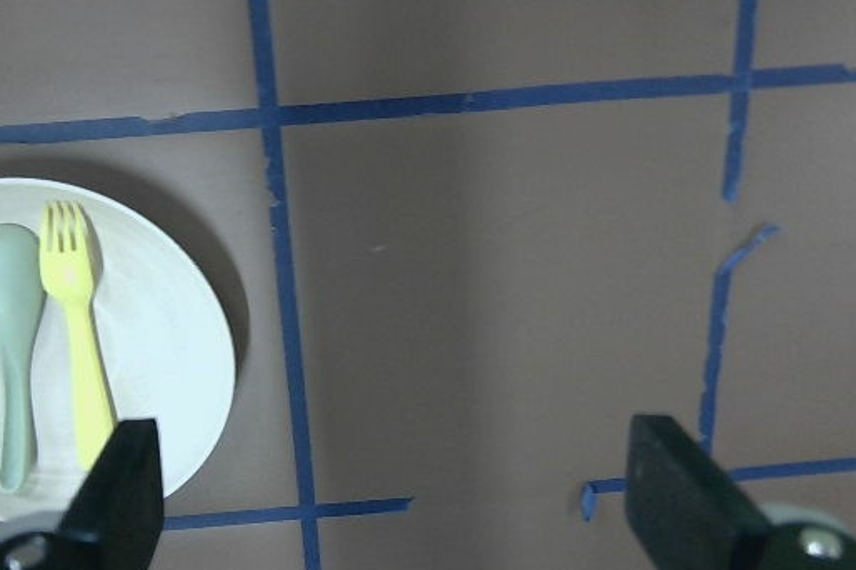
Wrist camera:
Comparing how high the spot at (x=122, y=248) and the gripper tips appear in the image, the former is higher.
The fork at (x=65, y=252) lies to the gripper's left.
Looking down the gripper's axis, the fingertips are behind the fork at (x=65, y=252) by 22.8 cm.
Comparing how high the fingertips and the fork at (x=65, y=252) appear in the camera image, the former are lower.
